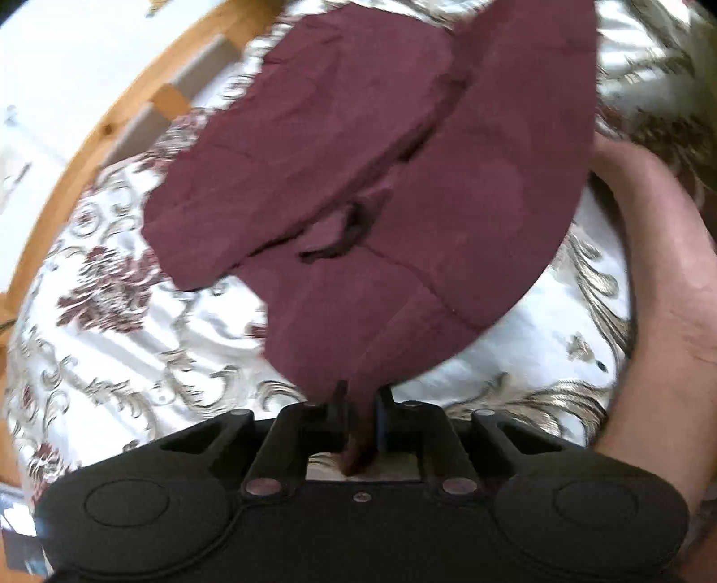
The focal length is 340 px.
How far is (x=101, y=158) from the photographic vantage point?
1.349 ft

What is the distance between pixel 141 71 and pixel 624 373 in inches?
31.38

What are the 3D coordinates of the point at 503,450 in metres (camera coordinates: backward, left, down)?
(-0.072, -0.035, 0.034)

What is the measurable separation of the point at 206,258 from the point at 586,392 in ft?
1.08

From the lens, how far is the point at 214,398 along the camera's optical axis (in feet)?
0.76

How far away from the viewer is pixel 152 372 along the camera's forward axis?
259mm

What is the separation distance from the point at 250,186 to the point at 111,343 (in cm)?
21.6

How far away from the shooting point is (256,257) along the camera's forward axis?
0.28 metres

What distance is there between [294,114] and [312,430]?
34.5 cm

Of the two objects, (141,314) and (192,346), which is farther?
(141,314)

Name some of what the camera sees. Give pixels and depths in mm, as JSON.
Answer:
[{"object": "small maroon garment", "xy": [358, 179], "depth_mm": 251}, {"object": "floral bedspread", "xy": [134, 350], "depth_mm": 271}]

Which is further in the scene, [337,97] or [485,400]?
[337,97]

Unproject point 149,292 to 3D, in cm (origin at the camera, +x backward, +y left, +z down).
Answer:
(-33.9, 25.0, -2.1)

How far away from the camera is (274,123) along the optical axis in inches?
12.92

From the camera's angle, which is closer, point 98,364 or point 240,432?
point 240,432

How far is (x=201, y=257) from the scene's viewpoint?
1.004ft

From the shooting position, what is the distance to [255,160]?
0.32m

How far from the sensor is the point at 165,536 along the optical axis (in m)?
0.04
